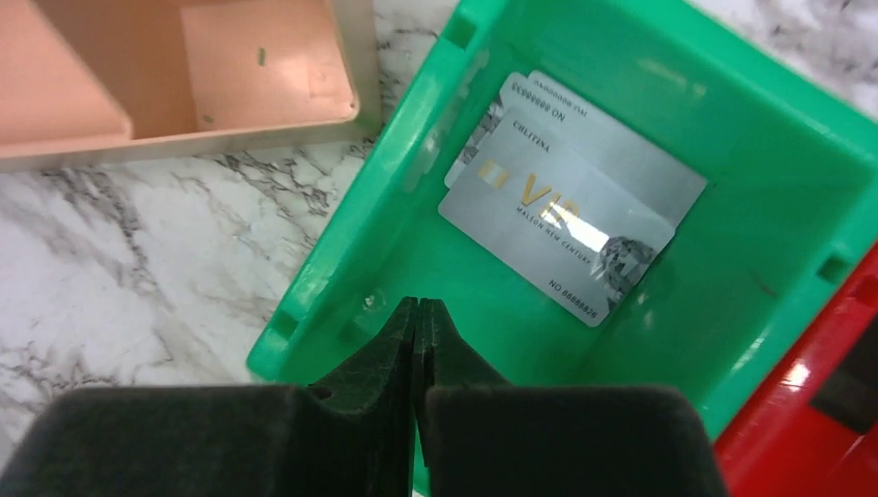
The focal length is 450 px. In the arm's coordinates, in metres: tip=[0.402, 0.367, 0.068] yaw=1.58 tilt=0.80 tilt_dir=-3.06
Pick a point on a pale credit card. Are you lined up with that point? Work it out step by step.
Pale credit card: at (531, 202)
Going straight down, the gripper lands at: (433, 284)
Error right in the image ≈ 0.041 m
Error up in the image ≈ 0.035 m
Image right, in the arm's axes = (cos(yaw), sin(yaw)) = (cos(1.58), sin(1.58)) = (-0.009, 1.000)
Image up, in the arm's axes = (-sin(yaw), cos(yaw)) = (-1.000, -0.009)
Move = error right × image right + error up × image up = 0.041 × (-0.009, 1.000) + 0.035 × (-1.000, -0.009) = (-0.035, 0.041) m
Goal = tip + move = (0.402, 0.367) + (-0.035, 0.041) = (0.367, 0.408) m
Length of the move = √((-0.035)² + 0.041²) = 0.054 m
Lined up (within 0.02 m)? 0.054 ≥ 0.02, so no
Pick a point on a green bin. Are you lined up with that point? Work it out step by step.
Green bin: at (779, 228)
Going straight down, the gripper lands at: (433, 284)
Error right in the image ≈ 0.106 m
Error up in the image ≈ 0.026 m
Image right, in the arm's axes = (cos(yaw), sin(yaw)) = (cos(1.58), sin(1.58)) = (-0.009, 1.000)
Image up, in the arm's axes = (-sin(yaw), cos(yaw)) = (-1.000, -0.009)
Move = error right × image right + error up × image up = 0.106 × (-0.009, 1.000) + 0.026 × (-1.000, -0.009) = (-0.027, 0.106) m
Goal = tip + move = (0.402, 0.367) + (-0.027, 0.106) = (0.375, 0.473) m
Length of the move = √((-0.027)² + 0.106²) = 0.109 m
Lined up (within 0.02 m)? 0.109 ≥ 0.02, so no
